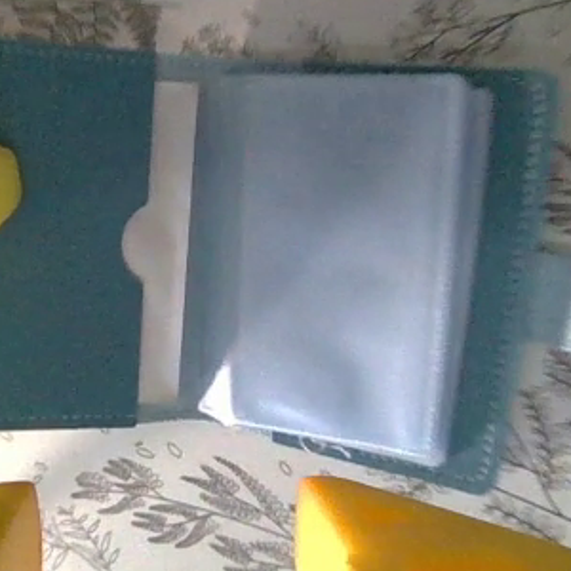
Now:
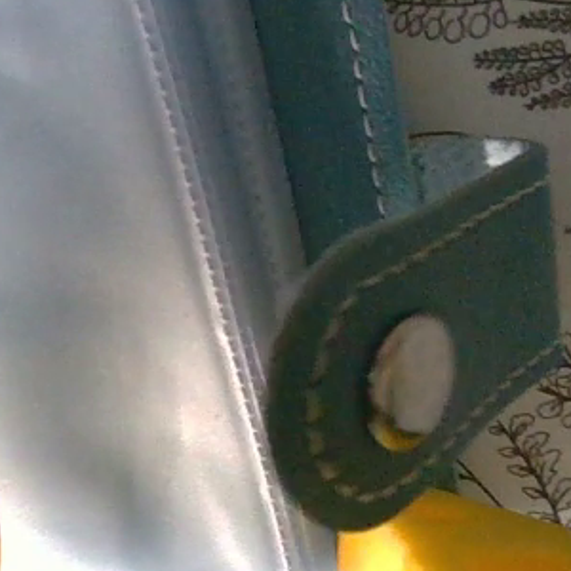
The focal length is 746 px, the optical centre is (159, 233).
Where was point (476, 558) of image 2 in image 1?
on the gripper
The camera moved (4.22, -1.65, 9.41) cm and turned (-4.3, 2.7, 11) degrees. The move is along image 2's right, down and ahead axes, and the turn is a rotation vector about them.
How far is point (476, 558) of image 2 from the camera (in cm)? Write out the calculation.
In image 1: it moves with the camera, so can't triangulate
Depth ≈ 7.0 cm
